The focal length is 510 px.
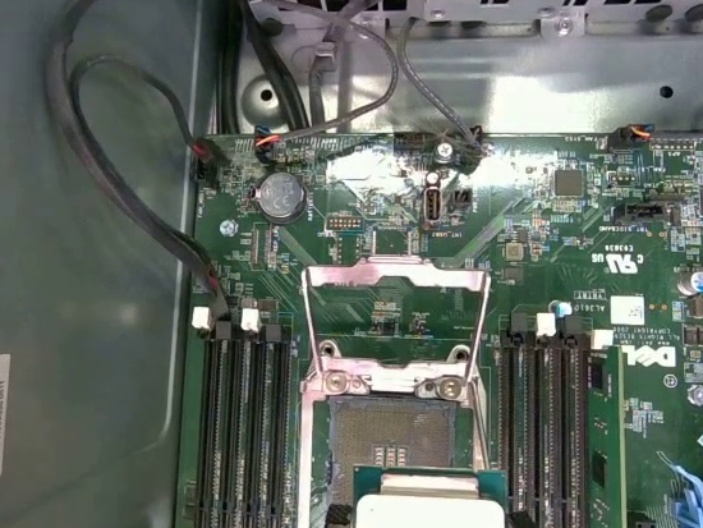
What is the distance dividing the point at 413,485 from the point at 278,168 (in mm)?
143

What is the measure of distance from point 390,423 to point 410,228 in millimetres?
82

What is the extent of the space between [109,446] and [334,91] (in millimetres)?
182

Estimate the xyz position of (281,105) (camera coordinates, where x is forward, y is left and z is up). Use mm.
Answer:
(242, 34, 76)

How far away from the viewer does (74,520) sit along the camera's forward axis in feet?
0.49

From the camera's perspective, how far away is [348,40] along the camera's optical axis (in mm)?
246

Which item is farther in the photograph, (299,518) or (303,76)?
(303,76)

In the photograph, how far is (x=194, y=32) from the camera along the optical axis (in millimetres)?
228

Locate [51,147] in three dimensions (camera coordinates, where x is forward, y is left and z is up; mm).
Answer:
(135, 82, 32)

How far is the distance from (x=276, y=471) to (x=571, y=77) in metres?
0.22

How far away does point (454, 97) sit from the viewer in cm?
23.7

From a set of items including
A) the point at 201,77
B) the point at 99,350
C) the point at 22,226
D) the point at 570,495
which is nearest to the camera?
the point at 22,226

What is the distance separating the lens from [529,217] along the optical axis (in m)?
0.21

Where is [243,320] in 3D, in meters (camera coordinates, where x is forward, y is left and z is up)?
(0.201, 0.043, -0.022)

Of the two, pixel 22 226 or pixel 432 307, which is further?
pixel 432 307

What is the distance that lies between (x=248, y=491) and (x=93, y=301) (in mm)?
106

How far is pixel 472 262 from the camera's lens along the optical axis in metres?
0.21

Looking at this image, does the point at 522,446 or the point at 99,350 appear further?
the point at 522,446

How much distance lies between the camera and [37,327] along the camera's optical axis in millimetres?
132

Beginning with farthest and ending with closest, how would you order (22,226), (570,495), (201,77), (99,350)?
1. (201,77)
2. (570,495)
3. (99,350)
4. (22,226)

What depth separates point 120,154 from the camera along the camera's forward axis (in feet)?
0.56

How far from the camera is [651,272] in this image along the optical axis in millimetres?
208
